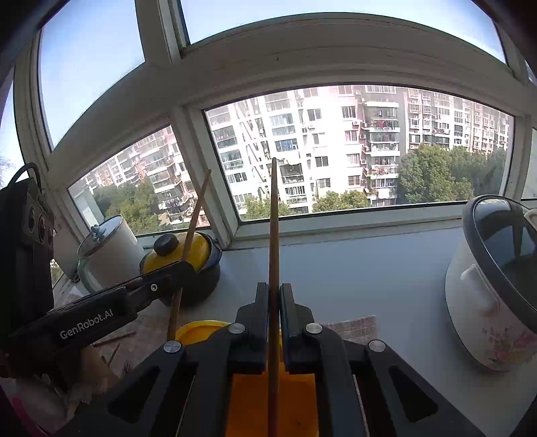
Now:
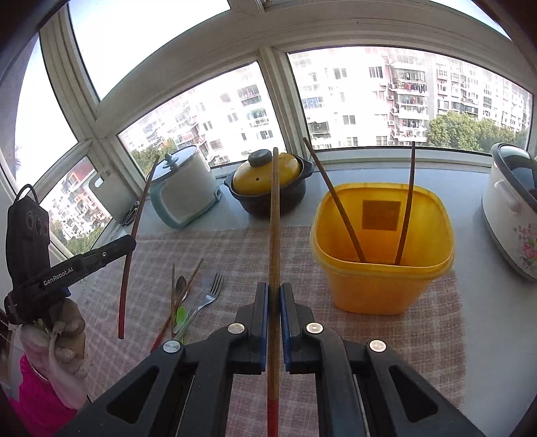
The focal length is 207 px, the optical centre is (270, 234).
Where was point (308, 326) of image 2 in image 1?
on the gripper
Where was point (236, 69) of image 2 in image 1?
[158, 131]
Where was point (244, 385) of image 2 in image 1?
out of view
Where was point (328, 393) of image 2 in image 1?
on the gripper
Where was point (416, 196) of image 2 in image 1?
hidden
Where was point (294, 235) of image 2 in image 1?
hidden
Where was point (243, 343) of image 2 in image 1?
on the gripper
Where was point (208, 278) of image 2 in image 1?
[123, 363]
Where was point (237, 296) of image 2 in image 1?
hidden
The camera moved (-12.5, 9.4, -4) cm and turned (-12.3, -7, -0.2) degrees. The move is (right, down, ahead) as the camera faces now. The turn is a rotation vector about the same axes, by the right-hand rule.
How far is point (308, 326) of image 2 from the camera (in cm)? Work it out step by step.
In image 1: it moves with the camera, so can't triangulate
Depth: about 8.1 cm
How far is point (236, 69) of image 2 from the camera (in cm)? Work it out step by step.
In image 1: (158, 131)
Lens distortion: too large to triangulate
Depth: about 38.8 cm
